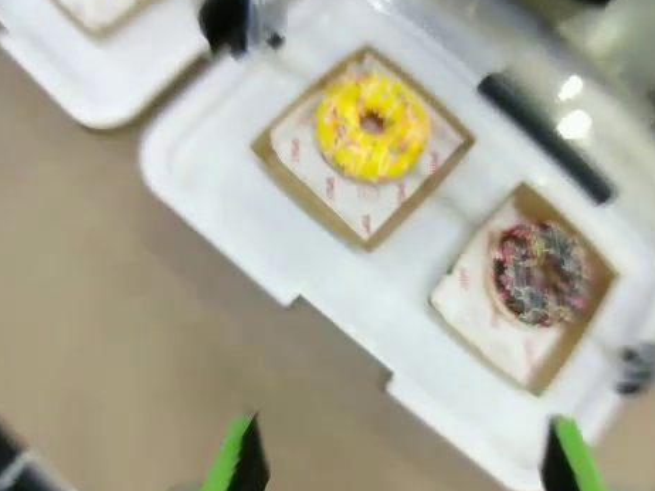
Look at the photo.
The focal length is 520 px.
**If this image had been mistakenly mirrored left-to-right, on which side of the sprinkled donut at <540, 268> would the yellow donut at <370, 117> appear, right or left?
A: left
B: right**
B

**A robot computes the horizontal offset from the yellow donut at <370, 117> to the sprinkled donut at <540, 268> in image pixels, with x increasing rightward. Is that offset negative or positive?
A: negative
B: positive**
B

